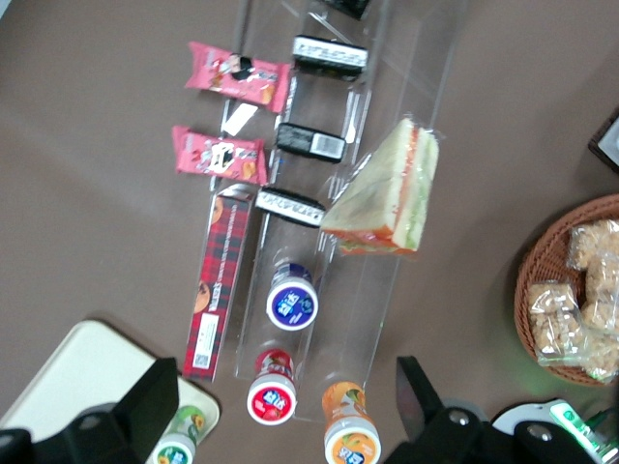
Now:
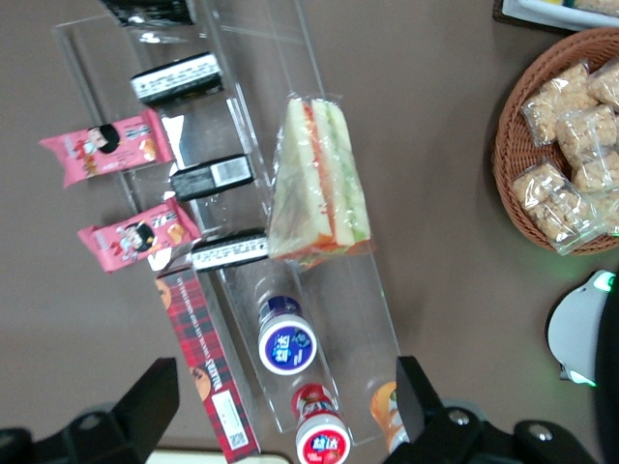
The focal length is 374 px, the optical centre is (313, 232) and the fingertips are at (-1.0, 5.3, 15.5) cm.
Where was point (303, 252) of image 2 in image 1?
[355, 235]
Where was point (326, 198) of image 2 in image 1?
[399, 203]
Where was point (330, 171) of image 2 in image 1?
[411, 186]
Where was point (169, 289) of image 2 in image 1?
[222, 209]
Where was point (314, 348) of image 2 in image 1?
[312, 318]
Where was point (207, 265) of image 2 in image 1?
[267, 207]
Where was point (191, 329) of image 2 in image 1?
[220, 251]
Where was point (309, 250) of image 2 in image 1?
[362, 236]
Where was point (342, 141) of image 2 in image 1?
[429, 170]
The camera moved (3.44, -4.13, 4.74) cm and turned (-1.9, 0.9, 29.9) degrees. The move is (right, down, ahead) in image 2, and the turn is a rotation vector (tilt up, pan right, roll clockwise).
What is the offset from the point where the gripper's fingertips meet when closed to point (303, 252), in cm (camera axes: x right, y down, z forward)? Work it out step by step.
In image 1: (355, 235)
Lens distortion: small
Without the rotation = (355, 235) rotated by (1.9, -0.9, -29.9) degrees = (342, 203)
Disparity in y = 203 - 252 = -49 px
Pixels from centre = 203 - 232 = -29 px
Depth = (focal length × move down - pixels from centre × move ahead) / disparity = (374 × (-4.13) - (-29) × 4.74) / (-49) = (-1544.62 - (-137.46)) / (-49) = -1407.16 / (-49) = 28.7 cm
Right of the camera = (x - centre x) × depth / focal length = (303 - 313) × 28.7 / 374 = -0.8 cm
Down from the camera = (y - centre y) × depth / focal length = (252 - 232) × 28.7 / 374 = 1.5 cm
Offset = (right, down, depth) - fingertips = (-0.8, 1.5, 28.7) - (-1.0, 5.3, 15.5) = (0.2, -3.8, 13.2) cm
If I closed now, would that point be between the fingertips? no
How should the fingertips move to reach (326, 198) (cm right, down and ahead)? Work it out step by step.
In image 1: (399, 203)
Lens distortion: small
Without the rotation = (399, 203) rotated by (1.9, -0.9, -29.9) degrees = (364, 153)
Disparity in y = 153 - 198 = -45 px
Pixels from centre = 153 - 232 = -79 px
Depth = (focal length × move down - pixels from centre × move ahead) / disparity = (374 × (-4.13) - (-79) × 4.74) / (-45) = (-1544.62 - (-374.46)) / (-45) = -1170.16 / (-45) = 26.0 cm
Right of the camera = (x - centre x) × depth / focal length = (326 - 313) × 26.0 / 374 = 0.9 cm
Down from the camera = (y - centre y) × depth / focal length = (198 - 232) × 26.0 / 374 = -2.4 cm
Offset = (right, down, depth) - fingertips = (0.9, -2.4, 26.0) - (-1.0, 5.3, 15.5) = (1.9, -7.7, 10.5) cm
If I closed now, would that point be between the fingertips? no
